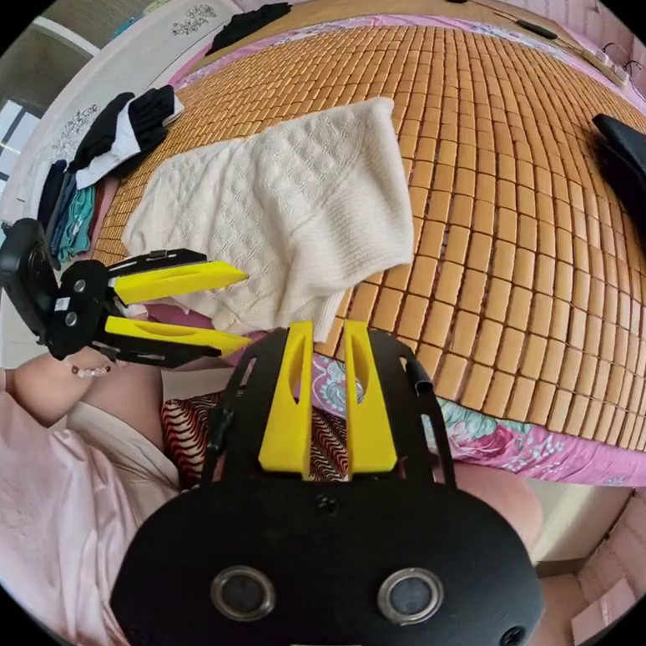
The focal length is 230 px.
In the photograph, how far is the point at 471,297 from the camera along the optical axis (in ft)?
0.599

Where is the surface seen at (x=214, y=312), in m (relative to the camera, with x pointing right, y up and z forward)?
(-0.135, 0.013, 0.272)

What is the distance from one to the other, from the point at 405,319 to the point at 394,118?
0.269 m

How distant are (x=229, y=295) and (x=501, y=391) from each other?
0.294 metres

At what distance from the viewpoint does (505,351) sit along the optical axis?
166 millimetres

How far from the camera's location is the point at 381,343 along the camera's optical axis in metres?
0.098

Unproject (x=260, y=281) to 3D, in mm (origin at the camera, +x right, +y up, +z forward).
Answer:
(-68, 45, 247)

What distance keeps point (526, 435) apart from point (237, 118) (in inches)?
25.79

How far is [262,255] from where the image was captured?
243 mm

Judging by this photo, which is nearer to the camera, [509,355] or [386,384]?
[386,384]

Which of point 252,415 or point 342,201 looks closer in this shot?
point 252,415

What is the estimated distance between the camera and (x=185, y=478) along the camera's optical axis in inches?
11.05

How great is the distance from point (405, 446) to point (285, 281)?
19.8cm

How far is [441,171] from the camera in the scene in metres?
0.202

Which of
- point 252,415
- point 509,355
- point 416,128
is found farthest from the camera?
point 416,128

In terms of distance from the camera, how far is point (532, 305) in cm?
16.0

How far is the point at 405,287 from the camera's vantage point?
0.205 metres

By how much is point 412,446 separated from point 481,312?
170mm

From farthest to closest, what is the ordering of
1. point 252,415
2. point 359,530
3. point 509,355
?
1. point 509,355
2. point 252,415
3. point 359,530

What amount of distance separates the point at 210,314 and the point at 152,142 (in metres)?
0.642

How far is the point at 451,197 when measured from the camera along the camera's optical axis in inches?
7.75

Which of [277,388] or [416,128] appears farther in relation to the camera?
[416,128]

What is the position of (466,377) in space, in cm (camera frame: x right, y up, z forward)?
(12.4, -4.7, 17.7)
